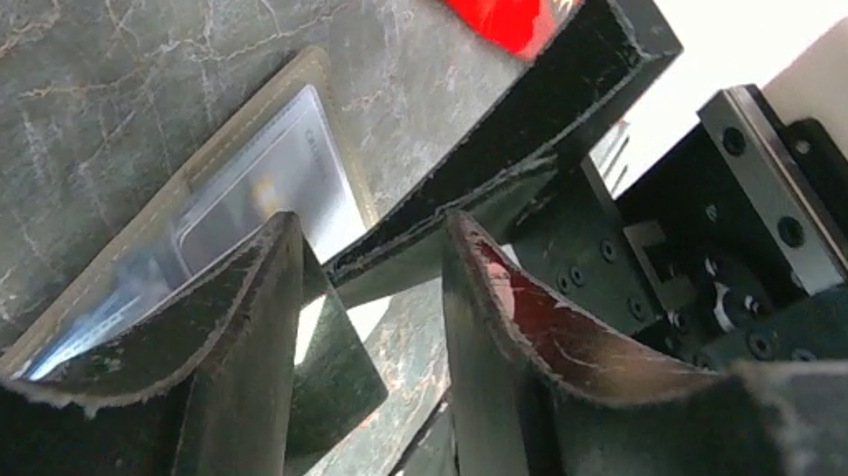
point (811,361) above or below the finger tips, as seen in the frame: Below.
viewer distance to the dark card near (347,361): 19 centimeters.
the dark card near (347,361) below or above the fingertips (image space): Below.
